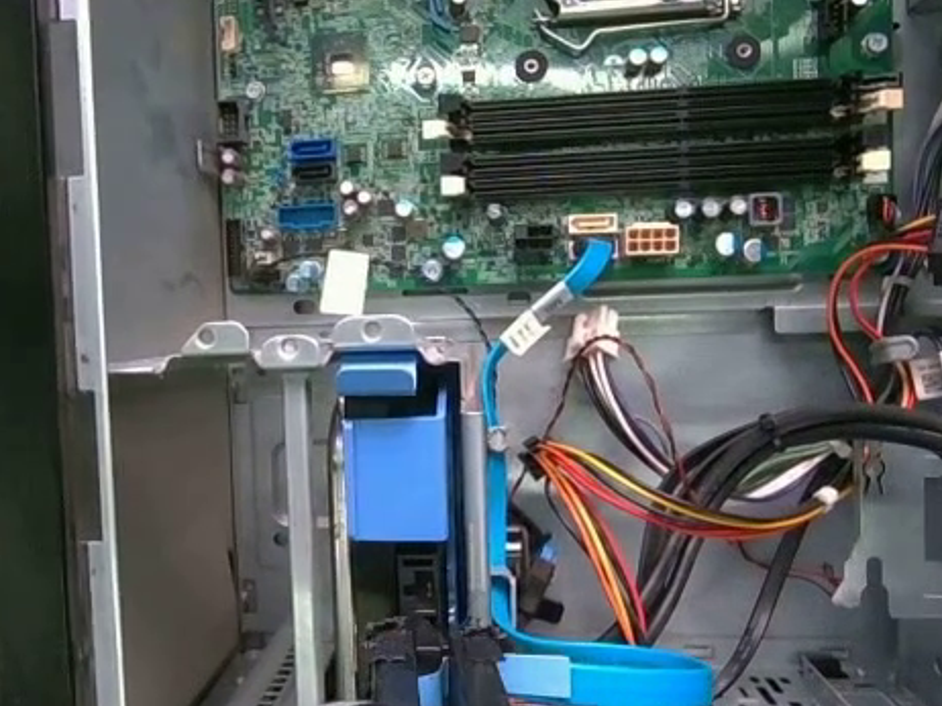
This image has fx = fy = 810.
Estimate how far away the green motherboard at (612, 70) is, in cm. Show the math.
True size ≈ 24.9 cm
Endpoints: (219, 75), (896, 68)
Size in pixels = sqrt((896 - 219)^2 + (75 - 68)^2) = 677 px
Distance = focal length * true size / size in pixels = 810 * 24.9 / 677 = 29.8 cm
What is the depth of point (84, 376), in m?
0.171
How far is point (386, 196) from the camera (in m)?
0.311
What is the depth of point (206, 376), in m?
0.309
